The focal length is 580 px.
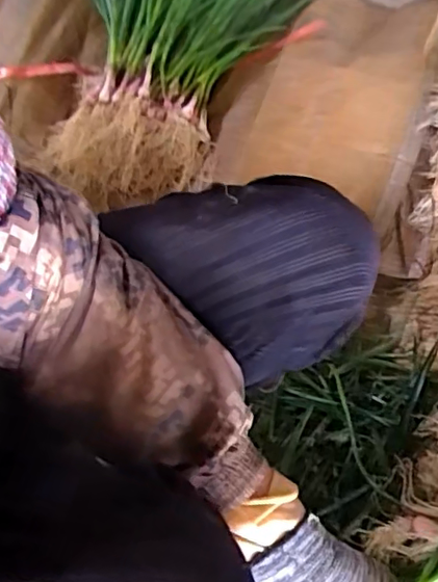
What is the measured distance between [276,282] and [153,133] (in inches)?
19.21

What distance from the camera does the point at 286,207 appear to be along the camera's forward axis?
0.369m

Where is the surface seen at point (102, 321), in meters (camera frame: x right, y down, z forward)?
(-0.067, 0.017, 0.344)

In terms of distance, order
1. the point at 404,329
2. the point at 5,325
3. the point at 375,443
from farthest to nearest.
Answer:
the point at 404,329
the point at 375,443
the point at 5,325

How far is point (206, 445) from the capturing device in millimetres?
361

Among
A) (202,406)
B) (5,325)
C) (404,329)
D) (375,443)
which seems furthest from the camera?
(404,329)

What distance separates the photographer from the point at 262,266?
1.204 feet

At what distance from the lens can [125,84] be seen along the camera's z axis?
2.580ft

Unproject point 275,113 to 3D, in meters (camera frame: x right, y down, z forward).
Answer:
(0.079, -0.248, 0.794)

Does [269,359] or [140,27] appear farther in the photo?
[140,27]

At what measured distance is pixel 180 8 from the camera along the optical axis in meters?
0.814

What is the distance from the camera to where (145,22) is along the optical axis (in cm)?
82.1

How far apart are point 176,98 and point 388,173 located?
310 mm

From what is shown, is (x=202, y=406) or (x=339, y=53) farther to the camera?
(x=339, y=53)

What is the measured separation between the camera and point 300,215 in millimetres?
363

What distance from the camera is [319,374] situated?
0.751 m

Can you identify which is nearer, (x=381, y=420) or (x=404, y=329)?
(x=381, y=420)

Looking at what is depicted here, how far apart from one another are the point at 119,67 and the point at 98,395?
58.9cm

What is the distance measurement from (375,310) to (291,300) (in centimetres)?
46.1

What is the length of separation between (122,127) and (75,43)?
0.245m

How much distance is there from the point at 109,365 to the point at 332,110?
563mm

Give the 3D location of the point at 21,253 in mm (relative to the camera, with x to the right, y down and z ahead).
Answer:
(-100, -20, 302)

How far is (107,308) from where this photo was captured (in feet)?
1.131
